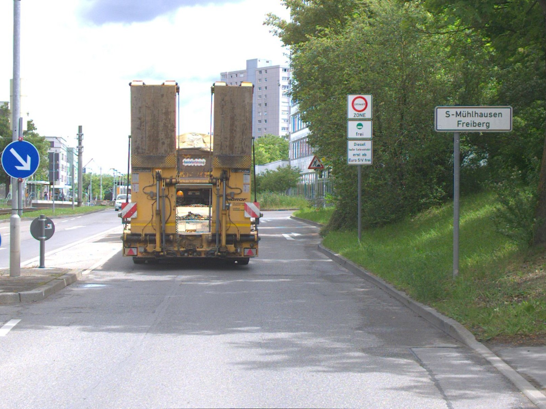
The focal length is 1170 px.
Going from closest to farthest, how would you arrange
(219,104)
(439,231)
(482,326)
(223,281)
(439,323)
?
(482,326), (439,323), (223,281), (219,104), (439,231)

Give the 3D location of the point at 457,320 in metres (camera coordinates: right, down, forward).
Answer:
(2.03, 1.27, 12.91)

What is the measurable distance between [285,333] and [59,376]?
360 centimetres

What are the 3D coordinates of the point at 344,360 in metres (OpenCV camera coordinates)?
(0.64, 1.39, 10.54)

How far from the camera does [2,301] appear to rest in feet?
49.6

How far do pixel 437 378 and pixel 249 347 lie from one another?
2281 mm

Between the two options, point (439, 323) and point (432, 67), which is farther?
point (432, 67)

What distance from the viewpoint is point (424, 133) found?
3145 cm

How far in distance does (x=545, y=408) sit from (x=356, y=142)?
773 inches

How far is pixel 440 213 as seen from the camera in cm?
3132

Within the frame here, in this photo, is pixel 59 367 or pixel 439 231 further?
pixel 439 231

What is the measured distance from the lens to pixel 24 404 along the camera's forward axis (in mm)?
8173

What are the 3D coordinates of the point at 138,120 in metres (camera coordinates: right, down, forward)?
(-2.39, -1.48, 20.78)

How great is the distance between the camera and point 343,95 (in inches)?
1339

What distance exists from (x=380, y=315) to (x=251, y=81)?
801 cm

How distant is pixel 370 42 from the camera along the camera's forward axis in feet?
107

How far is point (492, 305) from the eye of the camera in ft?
45.3

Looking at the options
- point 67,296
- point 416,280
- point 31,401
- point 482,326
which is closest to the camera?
point 31,401

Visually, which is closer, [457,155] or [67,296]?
[67,296]

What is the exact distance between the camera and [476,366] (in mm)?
10190

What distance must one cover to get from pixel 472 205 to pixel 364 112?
4.73 meters

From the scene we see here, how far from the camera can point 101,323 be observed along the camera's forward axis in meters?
13.0

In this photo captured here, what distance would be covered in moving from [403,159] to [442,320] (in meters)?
18.7
